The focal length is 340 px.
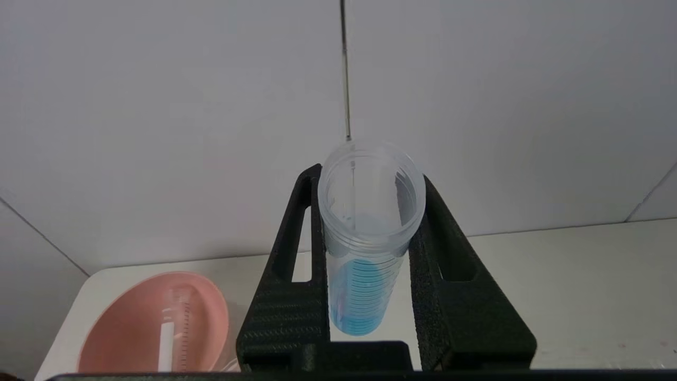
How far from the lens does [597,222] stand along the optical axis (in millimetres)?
485

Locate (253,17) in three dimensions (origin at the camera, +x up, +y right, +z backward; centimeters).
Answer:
(13.3, -6.4, -26.5)

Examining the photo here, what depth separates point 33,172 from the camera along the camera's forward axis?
361 mm

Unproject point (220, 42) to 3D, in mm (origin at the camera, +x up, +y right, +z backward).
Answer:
(119, -94, -277)

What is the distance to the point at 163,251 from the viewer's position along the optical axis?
1.584ft

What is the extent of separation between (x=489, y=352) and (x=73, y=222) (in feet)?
1.661

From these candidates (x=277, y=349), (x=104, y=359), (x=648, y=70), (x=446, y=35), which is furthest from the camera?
(x=104, y=359)

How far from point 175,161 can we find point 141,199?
3.23 inches

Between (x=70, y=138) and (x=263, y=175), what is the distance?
191 millimetres

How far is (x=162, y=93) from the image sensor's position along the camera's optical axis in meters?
0.306

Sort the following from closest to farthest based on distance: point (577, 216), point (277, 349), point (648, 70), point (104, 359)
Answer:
point (277, 349) < point (648, 70) < point (104, 359) < point (577, 216)

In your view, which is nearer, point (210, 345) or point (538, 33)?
point (538, 33)

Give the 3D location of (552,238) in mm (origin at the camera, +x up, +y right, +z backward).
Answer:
(-72, 312, -484)

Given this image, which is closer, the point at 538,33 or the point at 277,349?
the point at 277,349

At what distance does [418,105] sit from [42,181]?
410 millimetres

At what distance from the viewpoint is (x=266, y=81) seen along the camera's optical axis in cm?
30.4

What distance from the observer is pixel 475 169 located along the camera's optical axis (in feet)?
1.297

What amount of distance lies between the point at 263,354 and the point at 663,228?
25.01 inches

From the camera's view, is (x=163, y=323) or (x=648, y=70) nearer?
(x=648, y=70)

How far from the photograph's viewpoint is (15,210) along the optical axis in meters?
0.400

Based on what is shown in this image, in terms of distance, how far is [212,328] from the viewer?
40.9cm

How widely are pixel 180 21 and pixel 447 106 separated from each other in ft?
0.804

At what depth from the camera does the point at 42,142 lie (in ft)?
1.097
